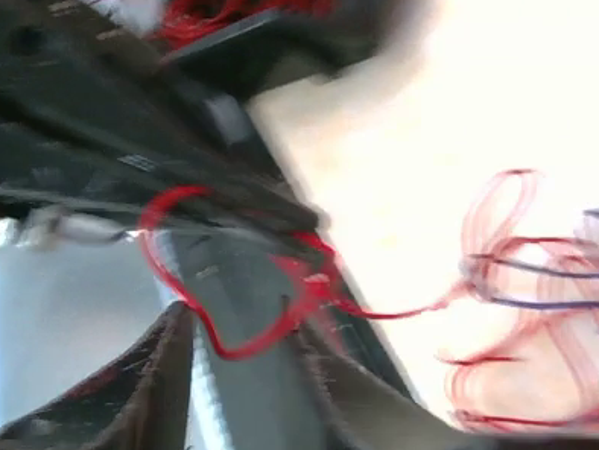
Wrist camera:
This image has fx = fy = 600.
Estimate the camera's range to pixel 481,119. Answer in a sentence. The image puts pixel 481,119 at a depth of 31.3 cm.
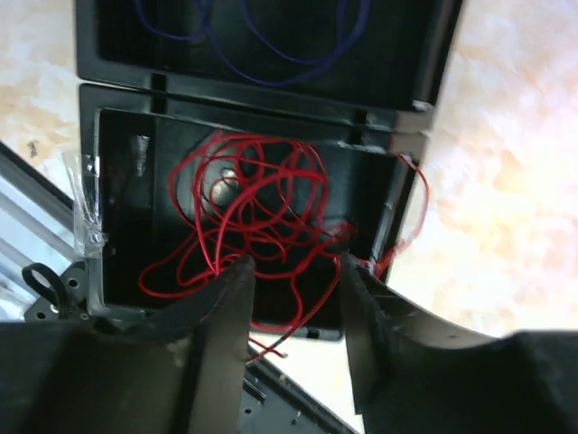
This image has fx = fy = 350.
Estimate the camera's range to pixel 51,117. Answer in a sentence. The image puts pixel 51,117 at a depth of 22.7 cm.
